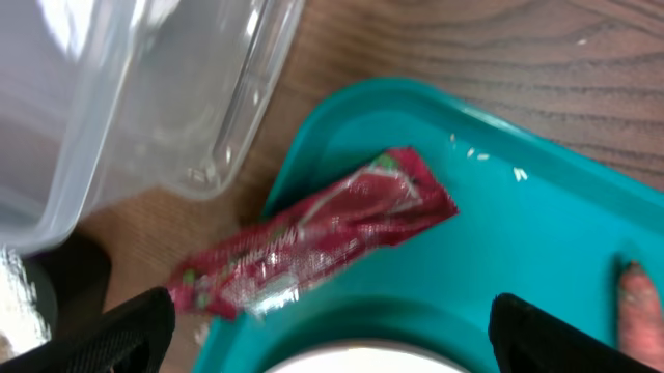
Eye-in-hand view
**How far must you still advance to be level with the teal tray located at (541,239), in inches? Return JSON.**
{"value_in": 2.7}

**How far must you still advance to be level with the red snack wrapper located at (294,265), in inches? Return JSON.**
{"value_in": 2.7}

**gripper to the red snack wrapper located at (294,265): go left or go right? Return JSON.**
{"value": "left"}

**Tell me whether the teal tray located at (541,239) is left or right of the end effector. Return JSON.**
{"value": "right"}

